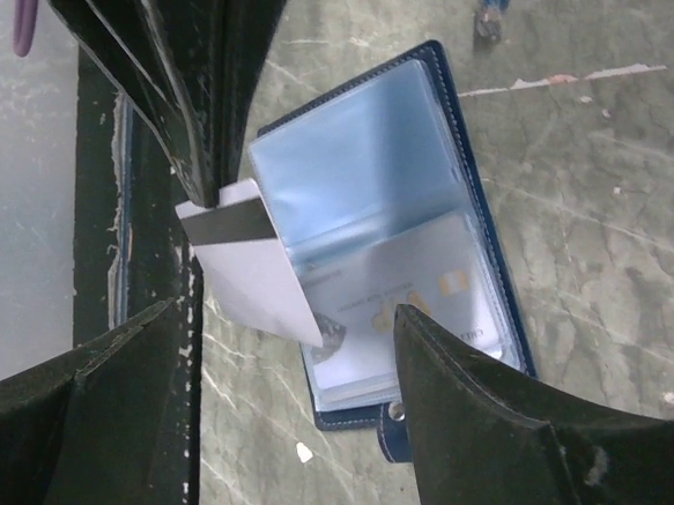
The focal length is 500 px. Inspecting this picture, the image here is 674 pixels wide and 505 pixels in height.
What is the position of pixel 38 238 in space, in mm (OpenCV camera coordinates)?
(-230, -11, 370)

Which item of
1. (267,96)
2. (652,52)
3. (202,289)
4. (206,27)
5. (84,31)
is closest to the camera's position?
(206,27)

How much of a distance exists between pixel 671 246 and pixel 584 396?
62 mm

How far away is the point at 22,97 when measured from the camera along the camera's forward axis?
0.383 meters

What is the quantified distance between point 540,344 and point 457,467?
12.7 cm

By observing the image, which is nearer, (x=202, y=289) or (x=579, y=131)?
(x=579, y=131)

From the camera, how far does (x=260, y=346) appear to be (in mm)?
269

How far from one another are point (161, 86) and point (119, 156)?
208 millimetres

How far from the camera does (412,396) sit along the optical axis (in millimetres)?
123

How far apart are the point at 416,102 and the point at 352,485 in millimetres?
178

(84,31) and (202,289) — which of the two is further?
(202,289)

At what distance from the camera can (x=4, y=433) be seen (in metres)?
0.060

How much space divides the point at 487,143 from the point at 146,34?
14.0 cm

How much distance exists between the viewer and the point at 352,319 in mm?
225

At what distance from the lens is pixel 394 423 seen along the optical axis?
21.1cm

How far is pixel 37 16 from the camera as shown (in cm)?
37.4

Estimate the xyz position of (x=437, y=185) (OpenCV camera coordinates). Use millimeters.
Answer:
(41, -28, 210)

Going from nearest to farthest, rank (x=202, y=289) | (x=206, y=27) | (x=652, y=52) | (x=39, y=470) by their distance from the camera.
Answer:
(x=39, y=470)
(x=206, y=27)
(x=652, y=52)
(x=202, y=289)

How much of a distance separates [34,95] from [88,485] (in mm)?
386

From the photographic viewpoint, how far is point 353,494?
24.0cm

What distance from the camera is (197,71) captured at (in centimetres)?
11.9

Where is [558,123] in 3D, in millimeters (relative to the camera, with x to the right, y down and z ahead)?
(85, -50, 198)

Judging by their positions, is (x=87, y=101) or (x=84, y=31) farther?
(x=87, y=101)
